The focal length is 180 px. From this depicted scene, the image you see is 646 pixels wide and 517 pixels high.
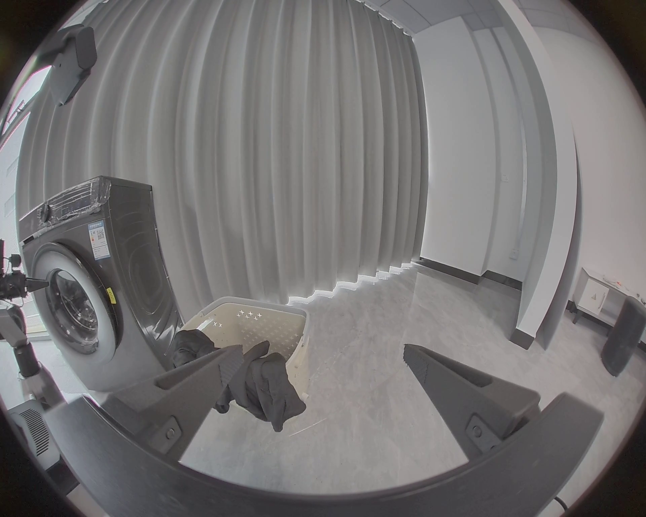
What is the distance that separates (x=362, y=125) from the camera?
1.034 m

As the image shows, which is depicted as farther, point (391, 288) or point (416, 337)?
point (391, 288)

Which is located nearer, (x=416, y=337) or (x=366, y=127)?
(x=416, y=337)

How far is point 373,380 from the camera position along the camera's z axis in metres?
0.626

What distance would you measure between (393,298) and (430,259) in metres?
0.931

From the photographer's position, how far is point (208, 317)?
0.540 meters

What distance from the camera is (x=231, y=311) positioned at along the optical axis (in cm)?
62.0

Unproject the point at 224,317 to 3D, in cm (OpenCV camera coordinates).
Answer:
(-38.3, 22.8, 60.5)

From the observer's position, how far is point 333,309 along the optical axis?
1.147 metres

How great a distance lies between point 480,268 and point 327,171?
5.332ft

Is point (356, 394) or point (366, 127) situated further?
point (366, 127)

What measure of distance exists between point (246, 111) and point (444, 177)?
1.800m

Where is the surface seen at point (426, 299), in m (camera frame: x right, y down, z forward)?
(0.782, 0.314, 1.197)

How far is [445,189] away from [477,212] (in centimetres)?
39.7

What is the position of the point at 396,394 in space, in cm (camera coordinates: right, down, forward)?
(28.7, 53.2, 54.8)

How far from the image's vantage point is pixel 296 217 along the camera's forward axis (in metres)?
1.061

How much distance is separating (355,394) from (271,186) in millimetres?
1068

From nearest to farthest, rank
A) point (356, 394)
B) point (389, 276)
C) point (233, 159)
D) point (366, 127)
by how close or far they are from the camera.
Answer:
point (356, 394) < point (233, 159) < point (366, 127) < point (389, 276)

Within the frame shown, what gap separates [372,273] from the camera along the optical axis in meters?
1.517

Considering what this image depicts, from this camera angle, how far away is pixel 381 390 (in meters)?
0.574

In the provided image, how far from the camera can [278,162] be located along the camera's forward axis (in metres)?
0.868

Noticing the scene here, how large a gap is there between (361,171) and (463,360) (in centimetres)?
129.8

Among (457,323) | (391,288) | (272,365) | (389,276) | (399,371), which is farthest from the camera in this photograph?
(389,276)
